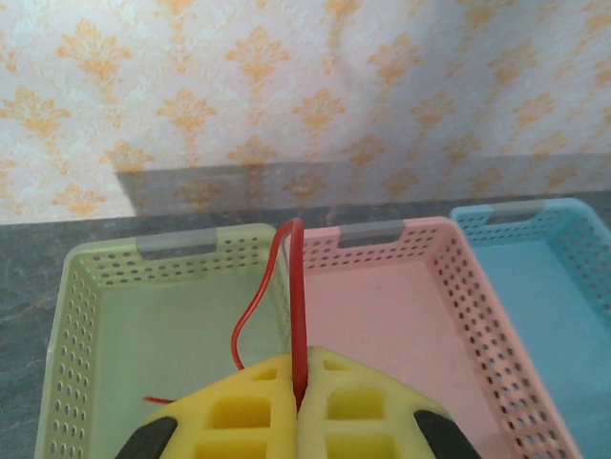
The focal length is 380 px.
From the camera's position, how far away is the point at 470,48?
39.1 cm

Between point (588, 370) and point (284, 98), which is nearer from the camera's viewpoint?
point (284, 98)

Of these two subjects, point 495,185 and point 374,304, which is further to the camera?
point 495,185

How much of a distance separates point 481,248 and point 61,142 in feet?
1.782

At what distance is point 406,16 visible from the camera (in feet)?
1.154

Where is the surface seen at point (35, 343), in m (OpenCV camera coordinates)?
(-0.276, 0.118, 0.387)

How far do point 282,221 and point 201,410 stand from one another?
1.540ft

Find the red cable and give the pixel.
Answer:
[299, 306]

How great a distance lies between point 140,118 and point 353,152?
0.253 meters

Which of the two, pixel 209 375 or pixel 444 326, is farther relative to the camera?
pixel 444 326

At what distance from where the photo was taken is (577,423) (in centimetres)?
40.9

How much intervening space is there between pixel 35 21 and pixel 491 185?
606 mm

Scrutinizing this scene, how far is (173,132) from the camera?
40.8 cm

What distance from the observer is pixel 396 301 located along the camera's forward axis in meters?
0.466

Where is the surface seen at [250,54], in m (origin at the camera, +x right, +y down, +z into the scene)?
(-0.048, -0.166, 0.354)

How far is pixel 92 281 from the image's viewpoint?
1.294 ft

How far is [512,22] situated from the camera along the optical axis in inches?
14.81

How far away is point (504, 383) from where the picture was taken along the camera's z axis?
38.2 cm
